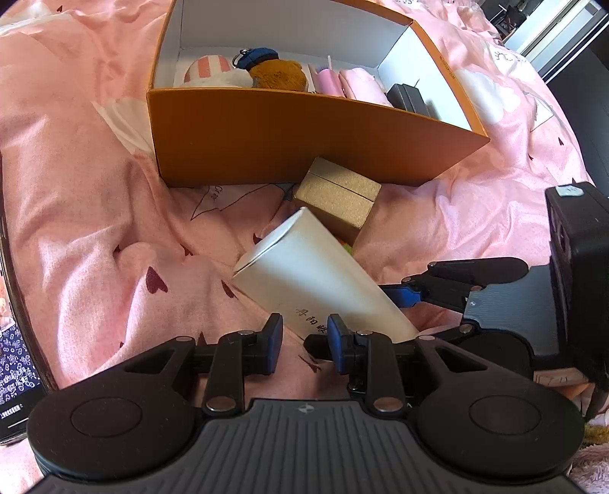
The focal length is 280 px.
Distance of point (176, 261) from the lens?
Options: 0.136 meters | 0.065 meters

0.136 meters

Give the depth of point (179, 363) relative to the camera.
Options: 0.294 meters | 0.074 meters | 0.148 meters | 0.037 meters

0.074 meters

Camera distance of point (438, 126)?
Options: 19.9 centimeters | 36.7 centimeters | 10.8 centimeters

19.9 centimeters

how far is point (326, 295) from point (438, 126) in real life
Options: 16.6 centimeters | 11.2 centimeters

16.6 centimeters

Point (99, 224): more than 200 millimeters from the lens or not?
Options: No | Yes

No

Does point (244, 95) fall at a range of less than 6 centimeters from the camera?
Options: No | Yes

No

